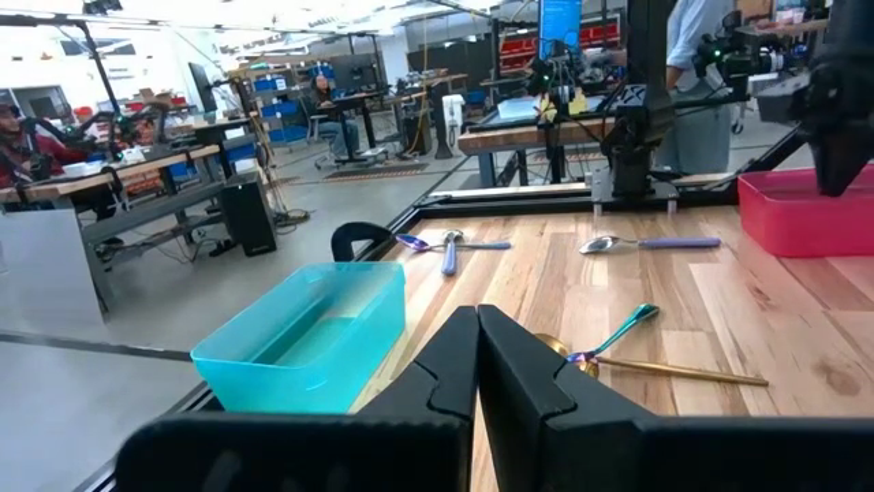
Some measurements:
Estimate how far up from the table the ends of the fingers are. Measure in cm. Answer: Around 18.9 centimetres
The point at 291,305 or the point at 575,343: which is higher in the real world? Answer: The point at 291,305
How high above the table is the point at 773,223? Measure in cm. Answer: Around 4.2 centimetres
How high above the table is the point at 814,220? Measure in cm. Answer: Around 4.5 centimetres
